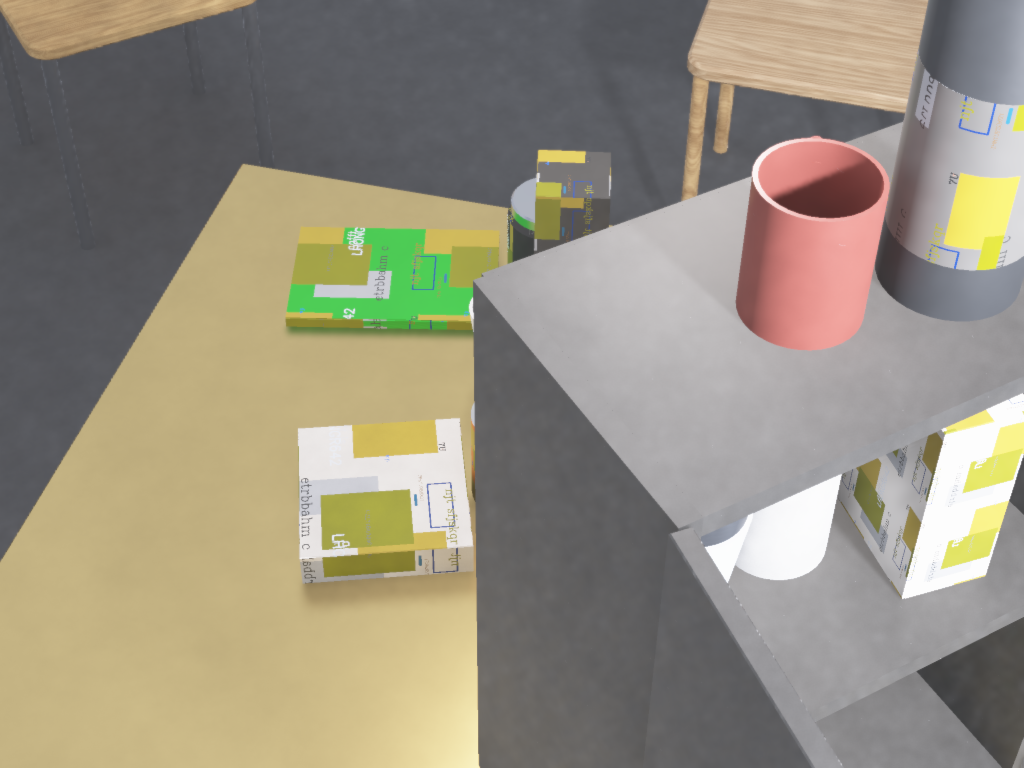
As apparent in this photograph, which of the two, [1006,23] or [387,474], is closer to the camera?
[1006,23]

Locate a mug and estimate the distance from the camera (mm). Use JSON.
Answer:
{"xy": [807, 256], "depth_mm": 952}

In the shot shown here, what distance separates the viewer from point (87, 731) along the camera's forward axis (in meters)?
1.431

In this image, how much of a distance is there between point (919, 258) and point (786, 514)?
230 mm

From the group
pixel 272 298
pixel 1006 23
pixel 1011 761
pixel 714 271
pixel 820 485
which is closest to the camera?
pixel 1006 23

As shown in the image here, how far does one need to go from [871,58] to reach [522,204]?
4.588ft

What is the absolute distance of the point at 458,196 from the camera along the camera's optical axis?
3.437 m

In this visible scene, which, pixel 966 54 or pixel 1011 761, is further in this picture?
pixel 1011 761

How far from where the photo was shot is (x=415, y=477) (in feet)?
5.213

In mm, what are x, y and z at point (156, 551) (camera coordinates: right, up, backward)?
(-325, -153, -1570)

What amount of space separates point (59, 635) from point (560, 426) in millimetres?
686

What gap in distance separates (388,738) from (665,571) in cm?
57.4

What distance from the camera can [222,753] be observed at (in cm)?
141.6

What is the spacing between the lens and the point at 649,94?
12.119ft

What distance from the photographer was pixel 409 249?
6.104ft

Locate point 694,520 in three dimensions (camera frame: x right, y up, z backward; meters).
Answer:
(0.096, -0.072, -0.905)

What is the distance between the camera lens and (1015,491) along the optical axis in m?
1.249

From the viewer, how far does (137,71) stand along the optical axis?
3.742m
